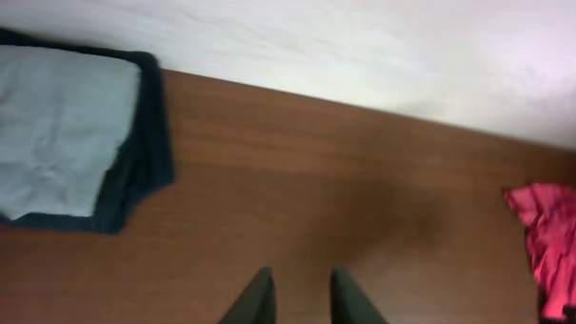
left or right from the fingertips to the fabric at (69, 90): Left.
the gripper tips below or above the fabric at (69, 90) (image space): Below.
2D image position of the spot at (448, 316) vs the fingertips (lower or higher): Lower.
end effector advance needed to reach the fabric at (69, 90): 11.7 in.
